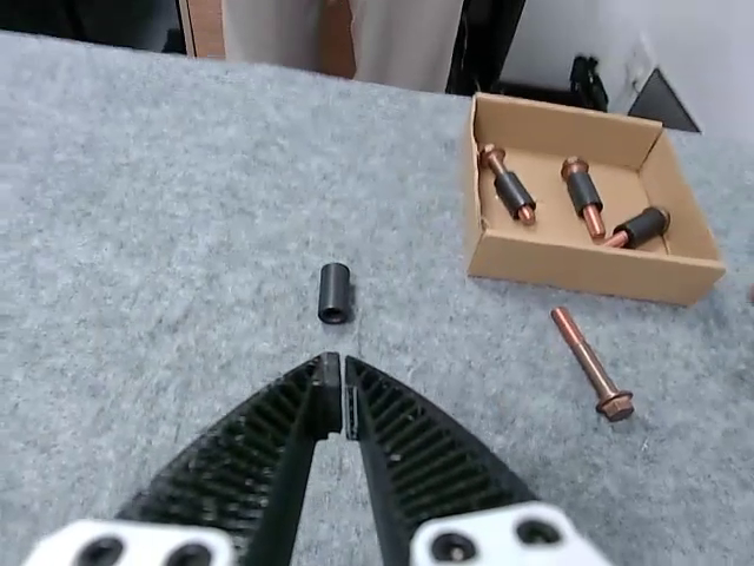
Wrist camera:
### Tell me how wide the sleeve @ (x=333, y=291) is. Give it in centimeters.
approx. 1.9 centimeters

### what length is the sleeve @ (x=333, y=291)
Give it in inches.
approx. 1.5 inches

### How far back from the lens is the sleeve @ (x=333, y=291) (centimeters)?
approx. 31.4 centimeters

